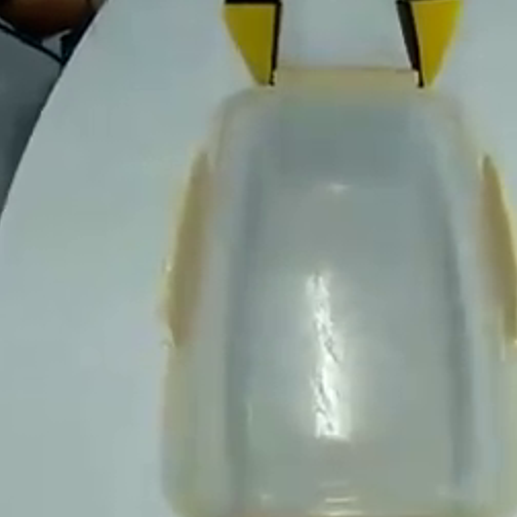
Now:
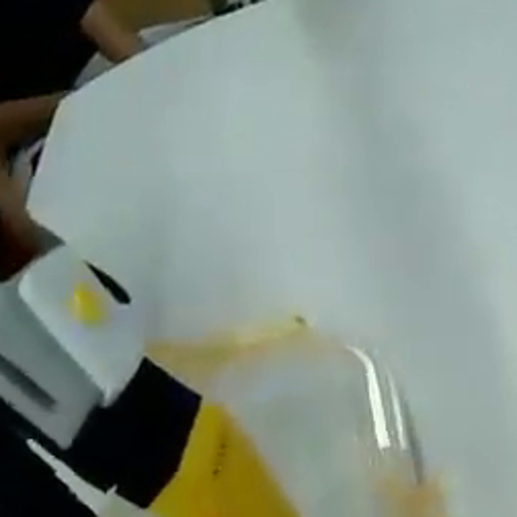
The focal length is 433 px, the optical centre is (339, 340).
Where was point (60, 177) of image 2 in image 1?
[124, 24]
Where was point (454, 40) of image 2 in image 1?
[499, 1]
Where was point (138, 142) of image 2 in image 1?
[214, 8]
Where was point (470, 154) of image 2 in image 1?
[507, 70]
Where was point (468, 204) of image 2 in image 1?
[504, 97]
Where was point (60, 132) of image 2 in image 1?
out of view
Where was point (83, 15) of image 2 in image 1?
out of view
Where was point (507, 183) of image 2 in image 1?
out of view
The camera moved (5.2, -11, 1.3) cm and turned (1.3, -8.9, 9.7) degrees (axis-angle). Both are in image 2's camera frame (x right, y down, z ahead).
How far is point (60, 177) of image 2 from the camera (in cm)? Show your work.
Same point in image 1: (124, 24)
Lens distortion: too large to triangulate
Depth by eye ≈ 31.7 cm
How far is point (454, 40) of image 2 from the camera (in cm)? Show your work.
Same point in image 1: (499, 1)
Lens distortion: too large to triangulate
Depth by eye ≈ 27.3 cm
